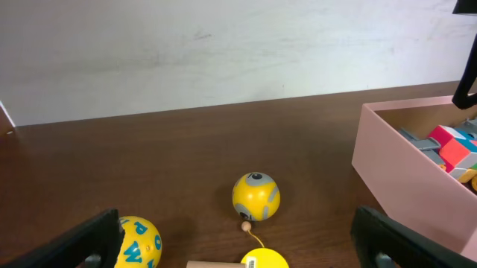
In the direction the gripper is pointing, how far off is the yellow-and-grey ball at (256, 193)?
Roughly 5.6 inches ahead of the tips.

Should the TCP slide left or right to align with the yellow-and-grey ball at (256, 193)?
It's right for the yellow-and-grey ball at (256, 193).

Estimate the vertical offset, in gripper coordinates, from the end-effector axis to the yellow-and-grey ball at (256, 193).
It's 4.1 inches down.

